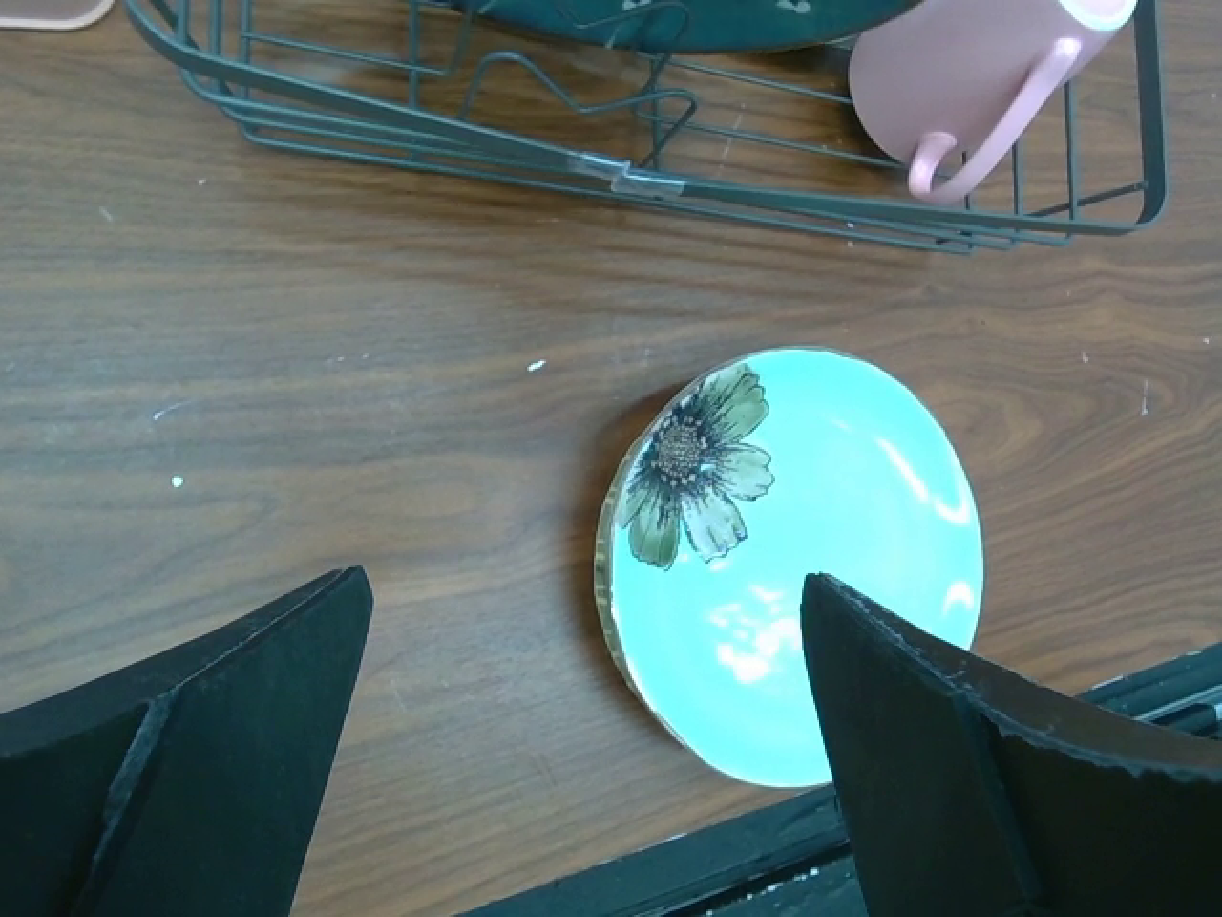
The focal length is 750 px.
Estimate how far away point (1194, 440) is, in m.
0.510
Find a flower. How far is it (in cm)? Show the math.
Position in the image: (697, 467)
Edges: (658, 566), (754, 373)
Size in pixels = √((754 − 658)² + (566 − 373)²) = 216 px
Actual size ≈ 9.7 cm
Depth = focal length × actual size ÷ size in pixels = 750 × 9.7 ÷ 216 = 33.7 cm
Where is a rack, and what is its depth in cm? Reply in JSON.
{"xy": [409, 85], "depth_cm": 32.0}
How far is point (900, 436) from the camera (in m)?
0.367
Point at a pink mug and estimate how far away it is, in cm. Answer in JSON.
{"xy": [957, 75], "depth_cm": 33.5}
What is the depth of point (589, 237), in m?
0.349
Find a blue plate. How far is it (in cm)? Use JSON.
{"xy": [795, 463], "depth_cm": 35.7}
